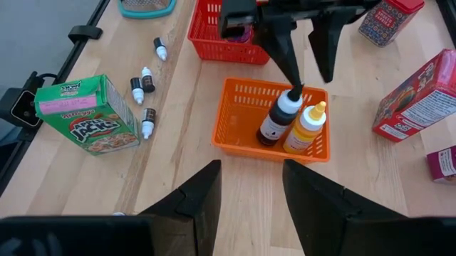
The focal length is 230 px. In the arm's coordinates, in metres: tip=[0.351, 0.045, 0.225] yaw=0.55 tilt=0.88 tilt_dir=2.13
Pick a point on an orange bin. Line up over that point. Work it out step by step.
Orange bin: at (235, 116)
Spot straight below the gripper: (238, 228)
Offset right in the image ≈ -0.002 m
Offset up in the image ≈ 0.167 m
Image right, in the arm's axes = (cos(yaw), sin(yaw)) = (cos(0.55), sin(0.55)) = (0.853, 0.523)
Image up, in the arm's axes = (-sin(yaw), cos(yaw)) = (-0.523, 0.853)
Move = offset right * image right + offset up * image up = -0.002 * (0.853, 0.523) + 0.167 * (-0.523, 0.853) = (-0.089, 0.141) m
Target = tip + move = (0.351, 0.045) + (-0.089, 0.141) = (0.262, 0.186) m
Length of the move = sqrt((-0.089)^2 + 0.141^2) = 0.167 m
Lined up before the move (within 0.02 m)? 0.167 >= 0.02, so no
